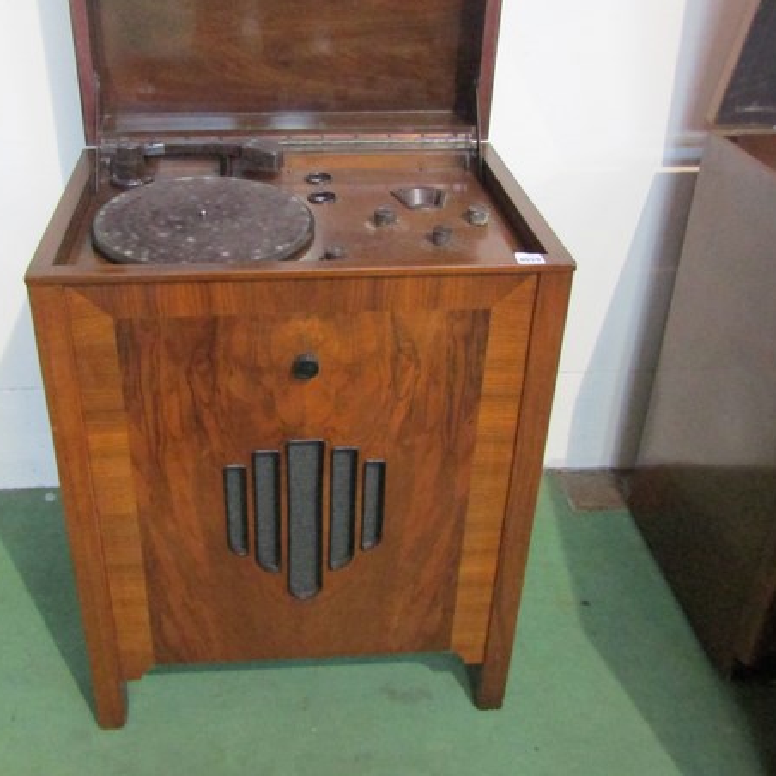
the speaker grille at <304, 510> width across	20 cm.
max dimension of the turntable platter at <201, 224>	27 cm.
